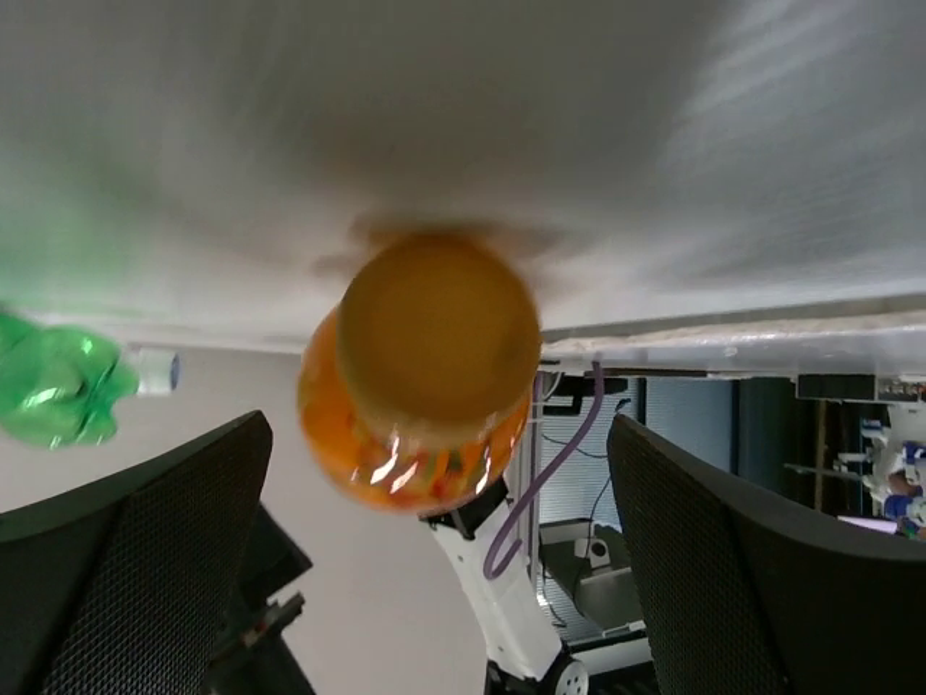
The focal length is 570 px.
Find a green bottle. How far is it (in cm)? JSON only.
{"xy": [65, 375], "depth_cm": 26.7}
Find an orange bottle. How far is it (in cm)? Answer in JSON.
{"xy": [415, 380], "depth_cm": 10.4}
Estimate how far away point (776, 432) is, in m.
3.039
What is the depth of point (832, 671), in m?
0.062
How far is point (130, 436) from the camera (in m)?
0.690
